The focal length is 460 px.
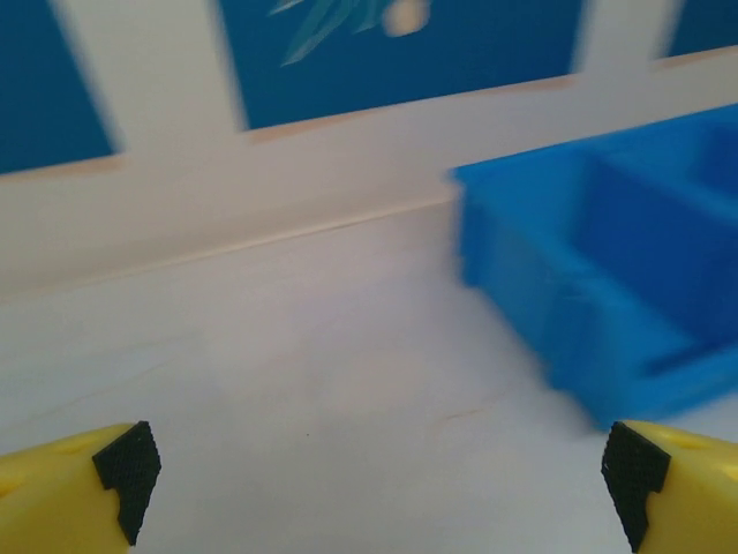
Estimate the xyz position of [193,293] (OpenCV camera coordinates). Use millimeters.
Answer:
(-184, 18, 473)

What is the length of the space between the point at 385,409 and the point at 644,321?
23.9cm

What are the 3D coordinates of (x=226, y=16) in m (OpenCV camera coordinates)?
(-0.134, -0.244, 0.422)

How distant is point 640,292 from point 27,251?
622 millimetres

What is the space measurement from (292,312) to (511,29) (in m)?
0.399

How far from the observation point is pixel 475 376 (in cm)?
36.3

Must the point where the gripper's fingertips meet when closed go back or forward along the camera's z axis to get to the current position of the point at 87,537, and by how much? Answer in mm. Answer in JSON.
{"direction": "back", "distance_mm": 19}

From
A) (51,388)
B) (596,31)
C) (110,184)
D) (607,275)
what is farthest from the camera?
(596,31)

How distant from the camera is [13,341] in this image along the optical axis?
1.428 feet

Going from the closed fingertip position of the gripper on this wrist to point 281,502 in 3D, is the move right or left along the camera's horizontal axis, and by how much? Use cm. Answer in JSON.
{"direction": "left", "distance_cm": 5.9}

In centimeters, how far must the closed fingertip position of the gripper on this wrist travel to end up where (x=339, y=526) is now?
22.3

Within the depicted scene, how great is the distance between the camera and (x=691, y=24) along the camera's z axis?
577 mm

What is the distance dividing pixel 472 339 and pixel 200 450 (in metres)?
0.234

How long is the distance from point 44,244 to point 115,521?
0.513 meters

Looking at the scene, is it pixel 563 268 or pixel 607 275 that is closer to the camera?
pixel 563 268

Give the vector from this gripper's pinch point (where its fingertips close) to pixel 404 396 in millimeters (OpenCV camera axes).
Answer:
(25, 58, 259)

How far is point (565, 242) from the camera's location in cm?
48.0

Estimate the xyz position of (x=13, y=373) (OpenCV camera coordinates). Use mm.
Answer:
(-320, 87, 402)

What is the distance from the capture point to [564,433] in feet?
1.044

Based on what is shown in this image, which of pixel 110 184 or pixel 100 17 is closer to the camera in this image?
pixel 100 17

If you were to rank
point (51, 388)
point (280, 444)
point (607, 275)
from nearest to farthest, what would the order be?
point (280, 444) → point (51, 388) → point (607, 275)

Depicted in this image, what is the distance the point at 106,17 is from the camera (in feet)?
1.299

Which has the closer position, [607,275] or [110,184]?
[607,275]

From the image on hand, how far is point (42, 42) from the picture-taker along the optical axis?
39.2 centimetres

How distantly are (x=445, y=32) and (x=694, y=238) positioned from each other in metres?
0.323

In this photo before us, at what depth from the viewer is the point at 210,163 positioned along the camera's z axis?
1.618 feet

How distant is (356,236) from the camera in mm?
537
